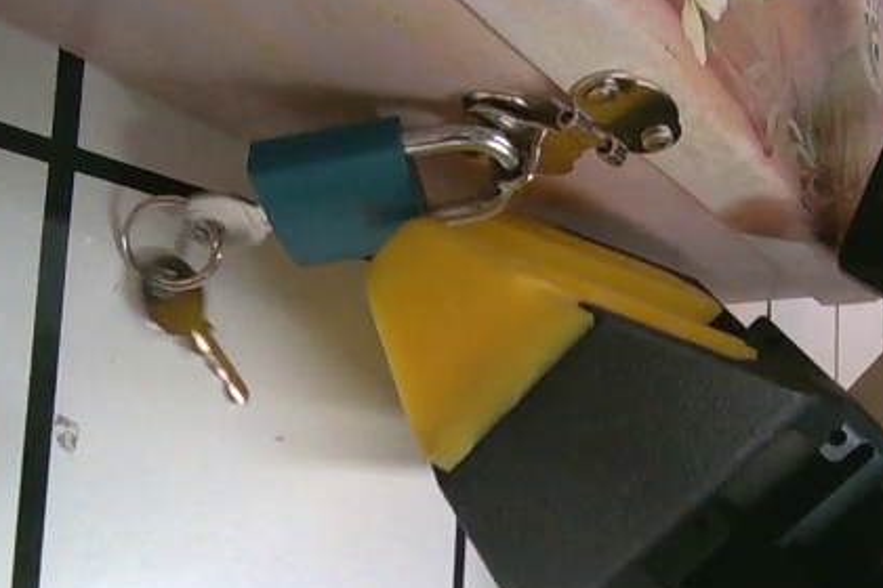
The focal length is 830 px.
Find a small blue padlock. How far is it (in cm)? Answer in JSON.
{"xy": [337, 187], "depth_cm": 13.1}
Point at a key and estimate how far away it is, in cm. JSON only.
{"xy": [177, 309], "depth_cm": 14.6}
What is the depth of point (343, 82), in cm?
12.8
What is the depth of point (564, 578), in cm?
12.9
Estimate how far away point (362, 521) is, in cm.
18.1
